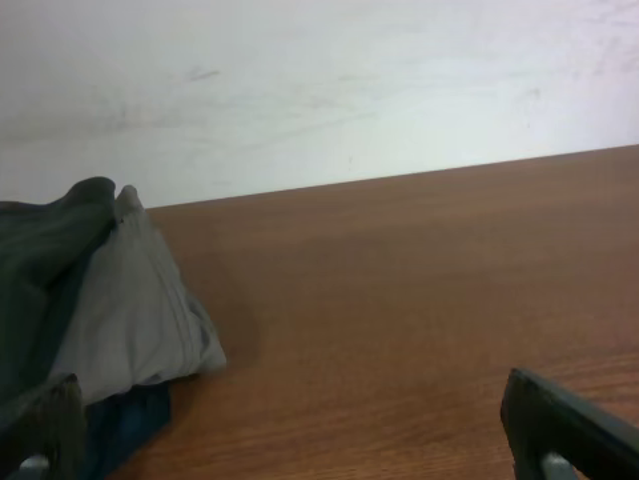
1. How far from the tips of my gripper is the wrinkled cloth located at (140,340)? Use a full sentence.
The wrinkled cloth located at (140,340) lies roughly 199 mm from the fingertips.
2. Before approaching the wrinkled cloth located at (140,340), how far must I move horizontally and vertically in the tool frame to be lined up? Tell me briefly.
Move the gripper 97 mm left and 100 mm down.
